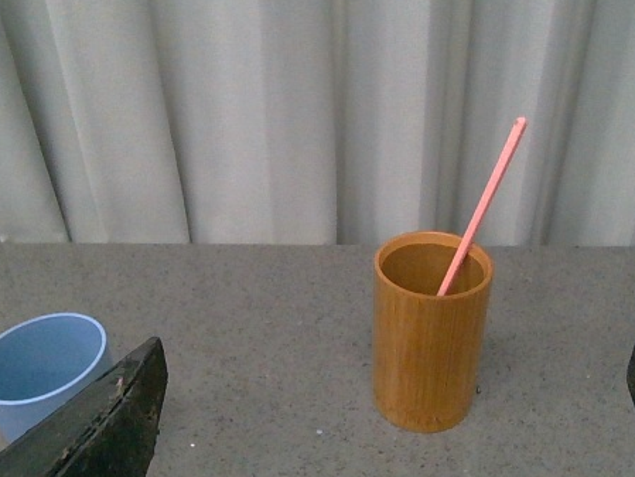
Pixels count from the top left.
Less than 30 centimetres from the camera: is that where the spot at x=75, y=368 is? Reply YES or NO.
NO
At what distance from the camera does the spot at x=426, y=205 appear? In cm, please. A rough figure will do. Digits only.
63
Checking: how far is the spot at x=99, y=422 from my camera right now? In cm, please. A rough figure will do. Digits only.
8
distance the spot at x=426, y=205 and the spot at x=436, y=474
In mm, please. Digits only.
315
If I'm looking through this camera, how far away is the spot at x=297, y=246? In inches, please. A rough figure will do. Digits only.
26
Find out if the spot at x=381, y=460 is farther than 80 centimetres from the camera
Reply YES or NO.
NO
